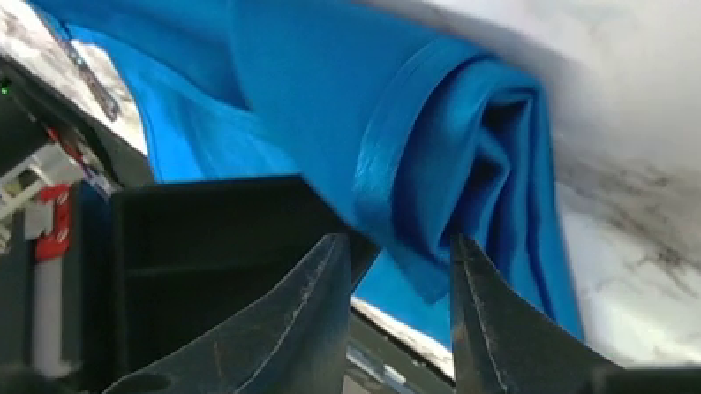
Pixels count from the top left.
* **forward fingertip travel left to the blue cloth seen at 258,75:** 4.5 centimeters
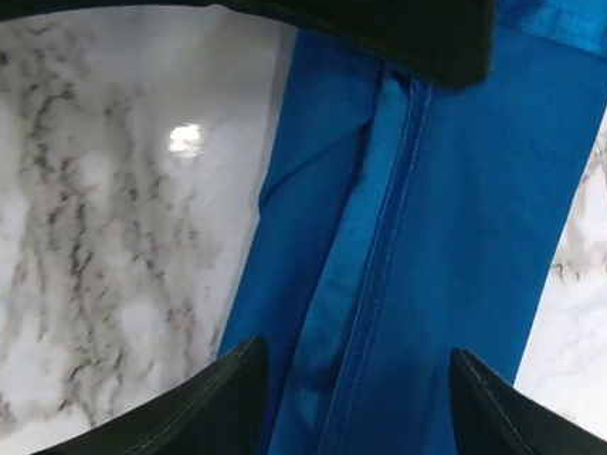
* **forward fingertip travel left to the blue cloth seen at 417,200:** 4.3 centimeters
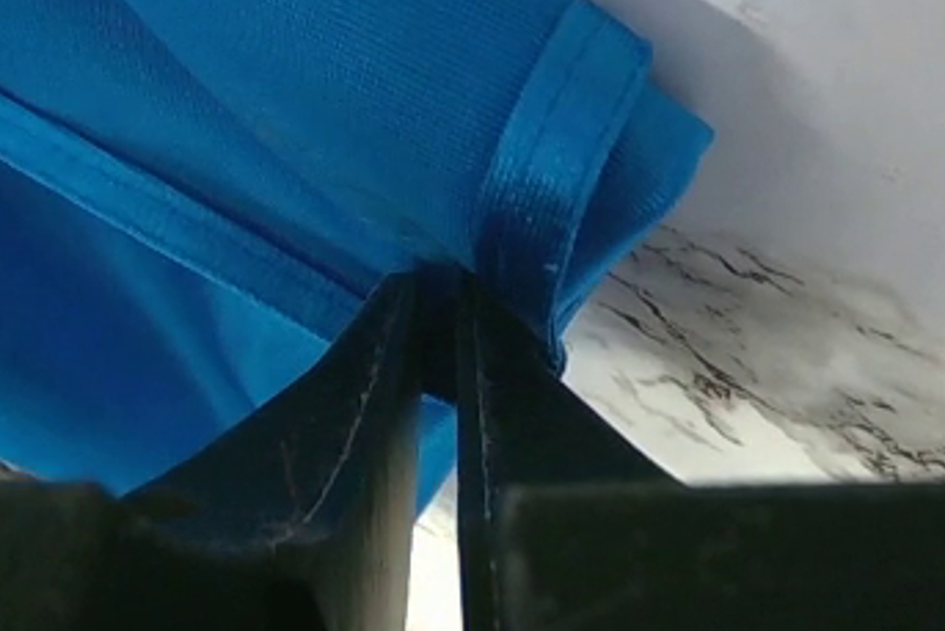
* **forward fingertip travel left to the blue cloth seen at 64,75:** 1.5 centimeters
